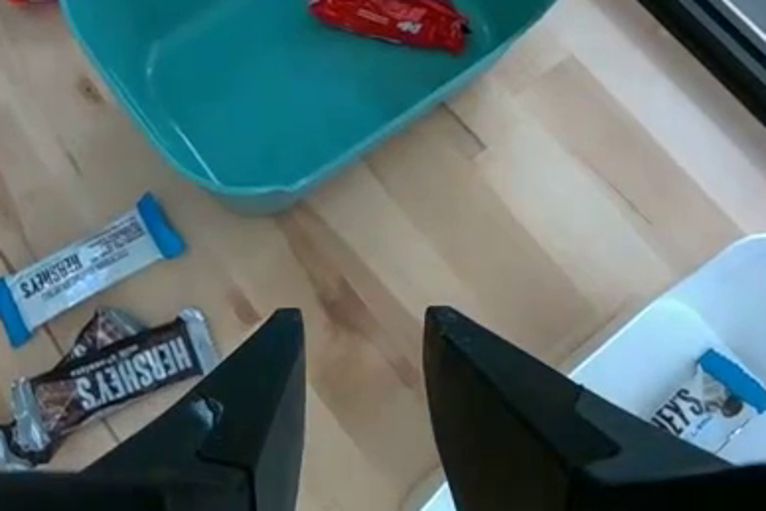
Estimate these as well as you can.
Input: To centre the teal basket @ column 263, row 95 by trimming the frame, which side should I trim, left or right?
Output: Right
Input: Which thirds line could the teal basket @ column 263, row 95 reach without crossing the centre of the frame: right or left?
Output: Left
